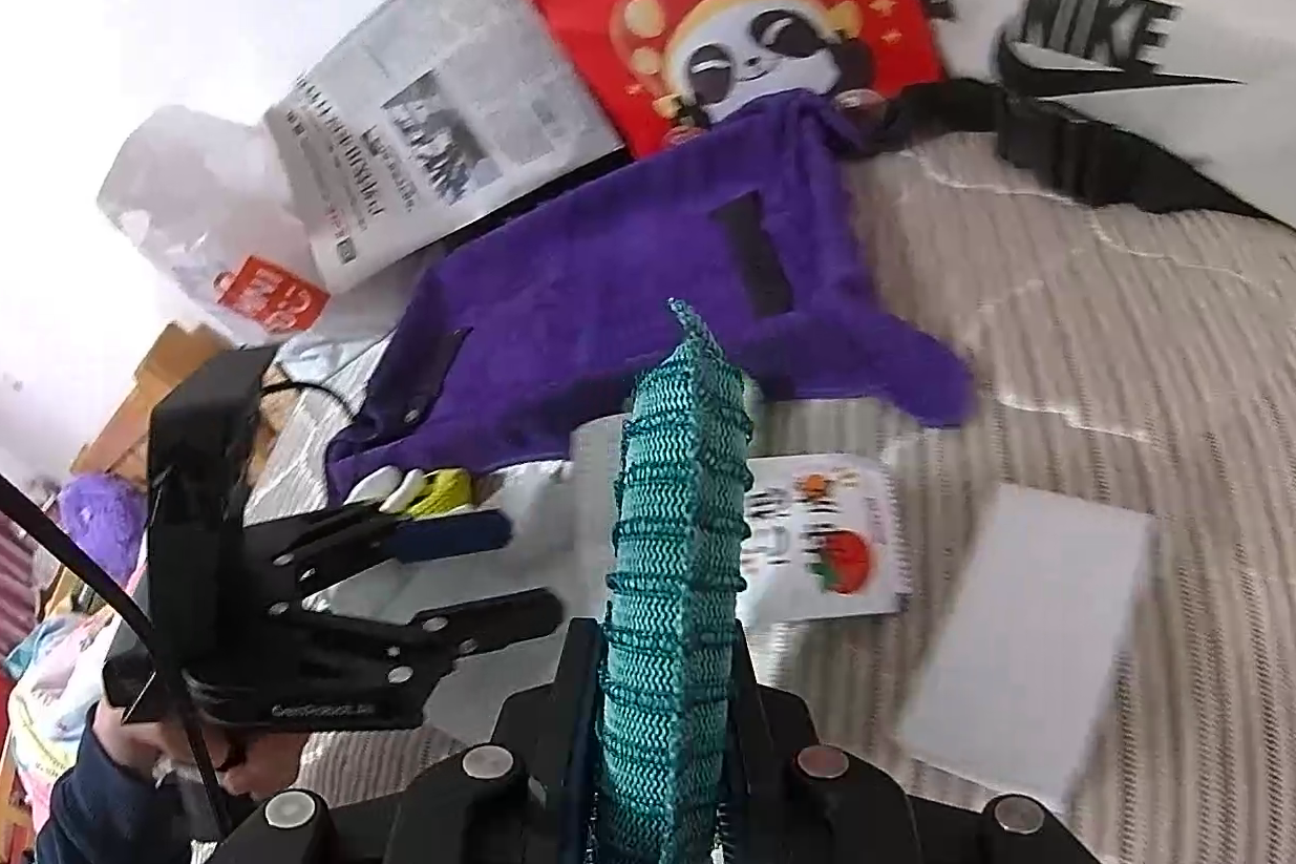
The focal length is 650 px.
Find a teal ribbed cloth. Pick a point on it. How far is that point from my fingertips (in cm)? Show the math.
Where the fingertips would meet: pixel (660, 651), depth ~ 12.9 cm
Teal ribbed cloth: pixel (684, 477), depth ~ 7.6 cm
Ahead = object depth - fingertip depth = 7.6 - 12.9 = -5.3 cm
Right of the fingertips ~ 0.2 cm
Down from the fingertips ~ -3.6 cm
Distance = sqrt(ahead**2 + right**2 + down**2) = sqrt((-5.3)**2 + 0.2**2 + (-3.6)**2) = 6.4 cm
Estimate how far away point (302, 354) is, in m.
0.579
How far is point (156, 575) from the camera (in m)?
0.151
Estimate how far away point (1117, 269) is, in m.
0.215
